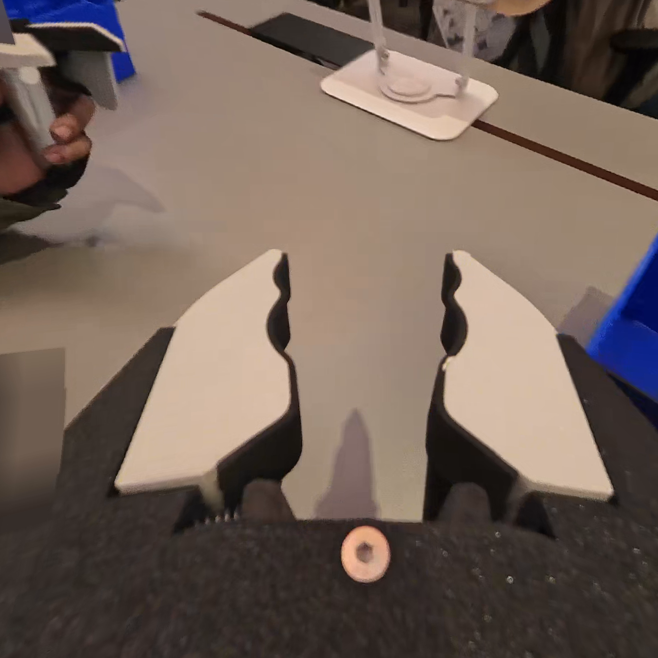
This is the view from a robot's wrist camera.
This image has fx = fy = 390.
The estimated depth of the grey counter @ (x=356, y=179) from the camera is 44.2 cm.
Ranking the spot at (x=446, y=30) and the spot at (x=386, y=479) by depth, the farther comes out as the spot at (x=446, y=30).
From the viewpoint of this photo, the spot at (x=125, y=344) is 35.6 cm away.
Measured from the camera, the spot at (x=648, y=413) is 22.1 cm away.
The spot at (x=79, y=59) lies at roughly 29.6 cm from the camera.
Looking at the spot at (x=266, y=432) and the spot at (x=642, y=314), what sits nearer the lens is the spot at (x=266, y=432).
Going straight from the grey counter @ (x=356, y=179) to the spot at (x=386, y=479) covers 32.2 cm.
